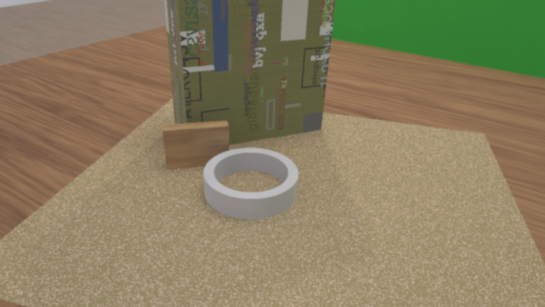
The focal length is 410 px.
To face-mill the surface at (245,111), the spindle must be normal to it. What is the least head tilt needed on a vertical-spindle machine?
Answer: 90 deg
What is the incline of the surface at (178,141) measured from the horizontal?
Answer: 90 deg
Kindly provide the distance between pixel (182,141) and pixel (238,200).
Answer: 109 millimeters
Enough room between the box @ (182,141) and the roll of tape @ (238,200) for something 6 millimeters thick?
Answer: yes
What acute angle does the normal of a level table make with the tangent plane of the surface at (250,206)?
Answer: 0 deg
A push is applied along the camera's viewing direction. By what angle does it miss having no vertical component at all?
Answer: 30 deg
